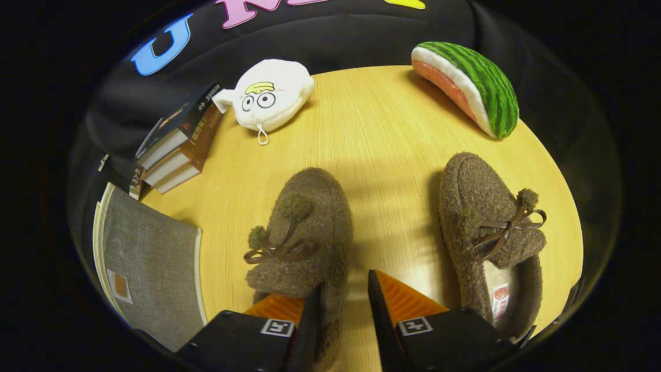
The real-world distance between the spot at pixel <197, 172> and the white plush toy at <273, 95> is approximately twenty-three centimetres.
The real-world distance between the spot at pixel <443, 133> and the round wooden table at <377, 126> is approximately ten centimetres.
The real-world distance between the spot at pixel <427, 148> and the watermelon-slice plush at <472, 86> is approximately fourteen centimetres.
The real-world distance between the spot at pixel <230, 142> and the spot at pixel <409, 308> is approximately forty-two centimetres.
